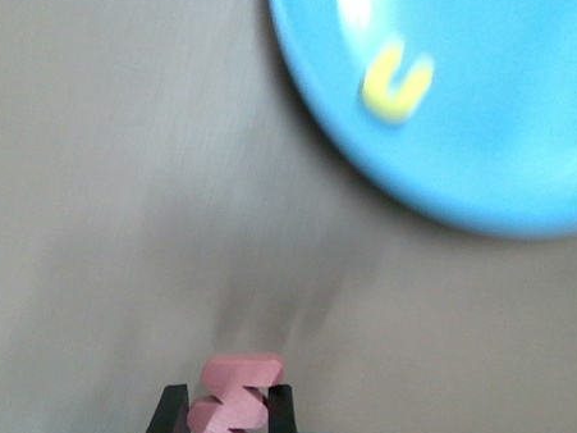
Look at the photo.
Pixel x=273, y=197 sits 0.20 m from the camera.
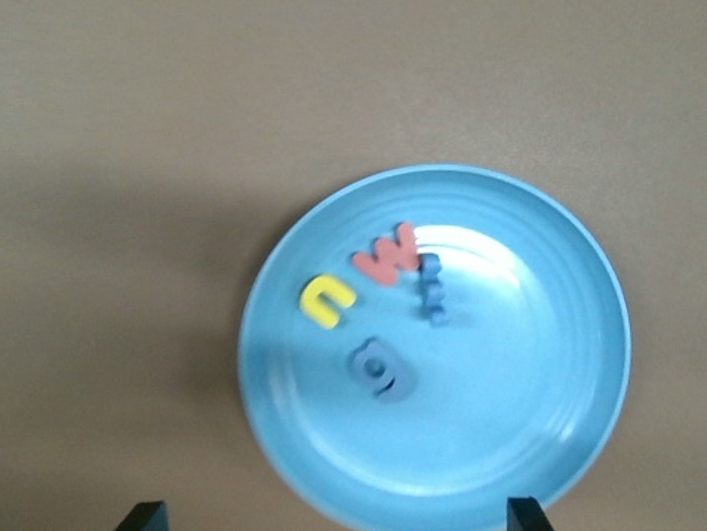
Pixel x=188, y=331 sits 0.31 m from the camera.
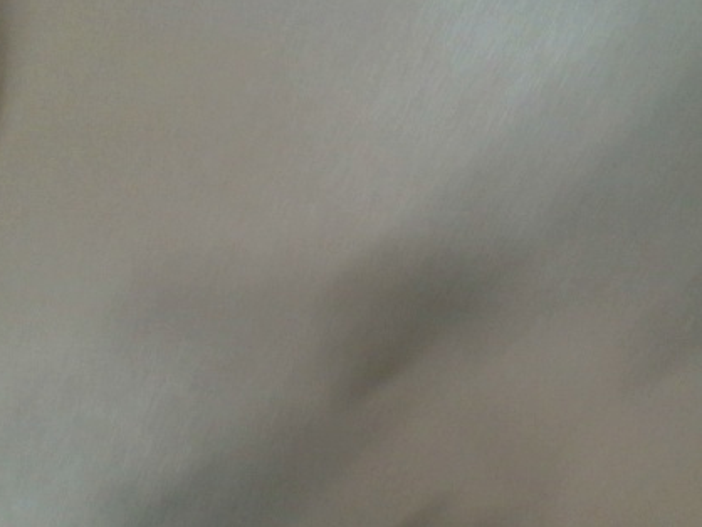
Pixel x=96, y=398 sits 0.23 m from the camera.
